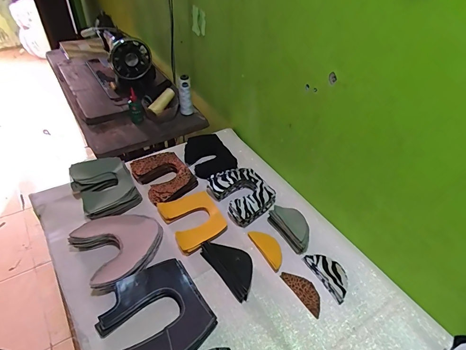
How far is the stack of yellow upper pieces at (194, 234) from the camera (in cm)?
76.7
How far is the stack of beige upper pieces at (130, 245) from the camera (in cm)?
69.5
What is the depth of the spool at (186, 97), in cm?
110.2
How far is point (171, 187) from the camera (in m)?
0.850
